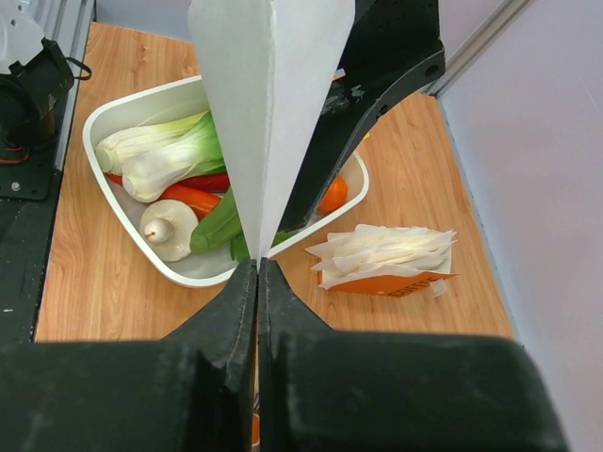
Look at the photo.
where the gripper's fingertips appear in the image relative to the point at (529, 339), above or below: Above.
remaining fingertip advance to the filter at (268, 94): 5 cm.
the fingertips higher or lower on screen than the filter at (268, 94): Lower.
